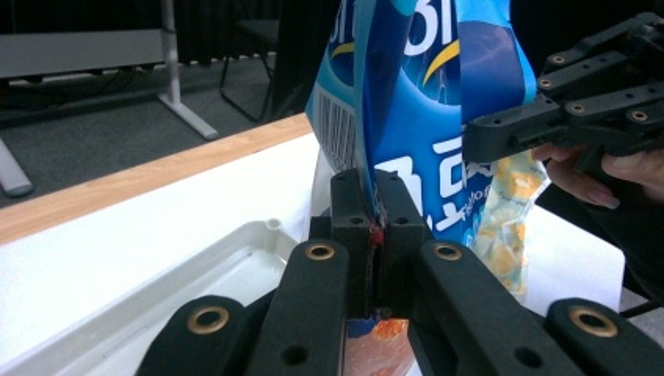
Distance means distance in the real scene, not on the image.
straight-line distance the point at (201, 143) to the point at (196, 285): 1412 millimeters
the point at (166, 182) camera depth: 457 millimeters
the point at (209, 213) camera depth: 403 millimeters
distant one of the point at (196, 285), the point at (176, 231): The point at (176, 231)
d(the point at (176, 231), the point at (96, 259)): 77 millimeters
Distance (the point at (263, 251), the point at (166, 182)): 189 millimeters
measured depth of the point at (263, 251): 369 millimeters
